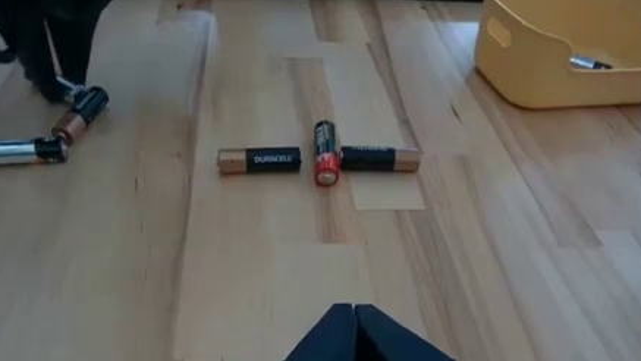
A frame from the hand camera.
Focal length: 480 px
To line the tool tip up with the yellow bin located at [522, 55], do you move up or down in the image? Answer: Up
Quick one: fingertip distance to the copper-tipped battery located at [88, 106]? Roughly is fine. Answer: Roughly 26 cm
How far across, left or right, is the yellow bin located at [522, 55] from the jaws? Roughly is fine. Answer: 14 cm right
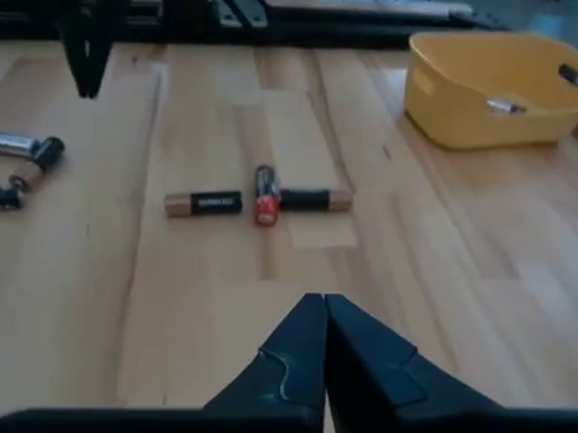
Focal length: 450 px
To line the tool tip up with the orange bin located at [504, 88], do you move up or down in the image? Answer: Up
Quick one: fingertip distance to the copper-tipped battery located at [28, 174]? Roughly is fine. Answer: Roughly 26 cm
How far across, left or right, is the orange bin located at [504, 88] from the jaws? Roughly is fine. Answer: 21 cm right
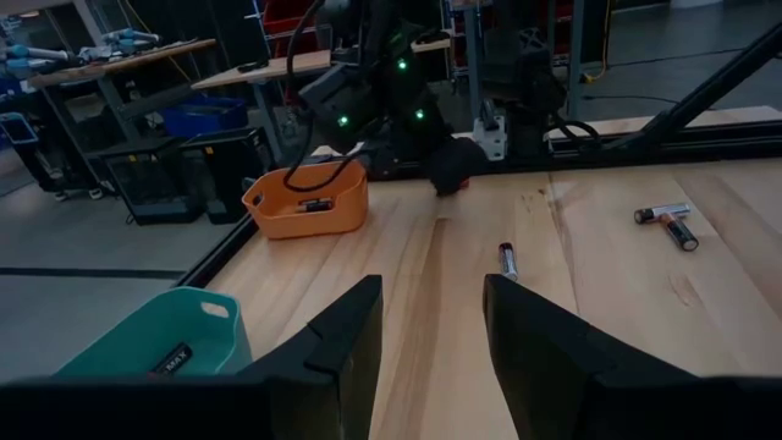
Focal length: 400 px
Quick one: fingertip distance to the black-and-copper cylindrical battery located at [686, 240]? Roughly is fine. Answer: Roughly 35 cm
